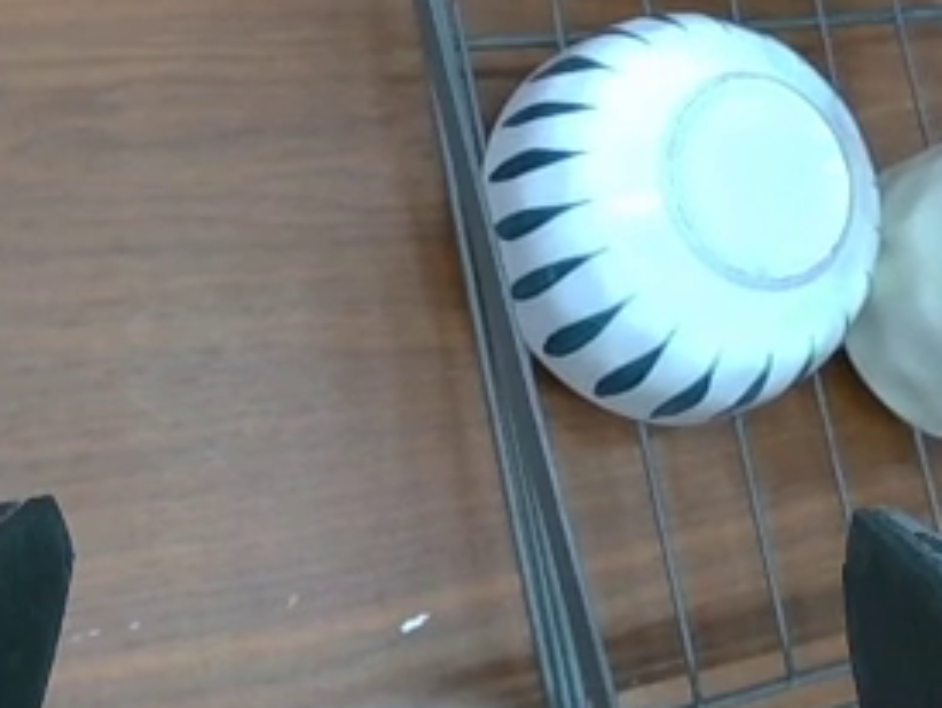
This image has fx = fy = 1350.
1. Would rotating the camera to the left push the bowl at <682, 180> further from the centre of view?
yes
2. To get the bowl at <682, 180> more centred, should the arm rotate the camera a bit left?
no
